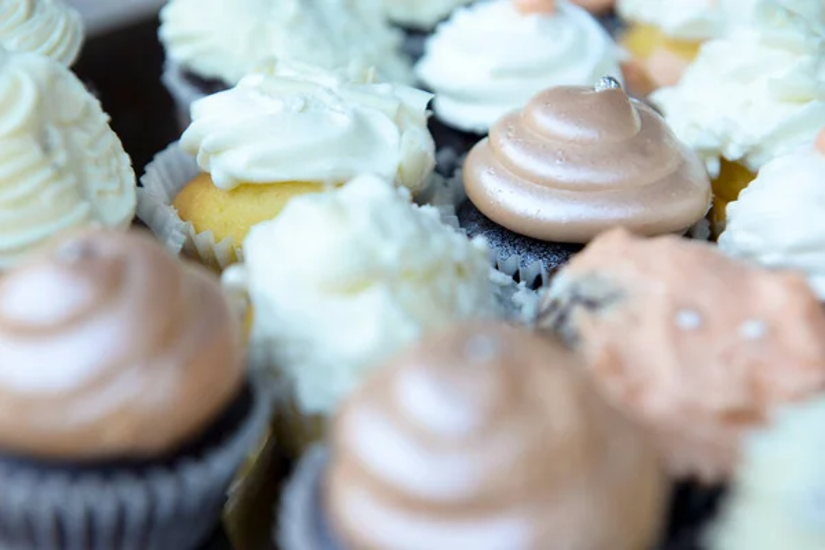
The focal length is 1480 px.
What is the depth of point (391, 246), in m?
0.317
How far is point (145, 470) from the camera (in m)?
0.291
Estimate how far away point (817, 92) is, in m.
0.397
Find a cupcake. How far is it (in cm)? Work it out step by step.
Pixel: (282, 153)
Edges: (139, 208), (428, 98)
Apparent size = sqrt((428 - 139)^2 + (208 - 98)^2) = 309 px
Physical size ≈ 8.0 cm
Depth = focal length * physical size / apparent size = 1480 * 8.0 / 309 = 38.3 cm
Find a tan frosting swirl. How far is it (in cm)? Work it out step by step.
Pixel: (585, 169)
Edges: (466, 161), (706, 175)
Apparent size = sqrt((706 - 466)^2 + (175 - 161)^2) = 240 px
Physical size ≈ 5.9 cm
Depth = focal length * physical size / apparent size = 1480 * 5.9 / 240 = 36.4 cm
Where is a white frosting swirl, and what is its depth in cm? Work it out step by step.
Pixel: (355, 283)
Edges: (253, 325), (479, 242)
Apparent size = sqrt((479 - 253)^2 + (325 - 242)^2) = 241 px
Physical size ≈ 5.1 cm
Depth = focal length * physical size / apparent size = 1480 * 5.1 / 241 = 31.3 cm
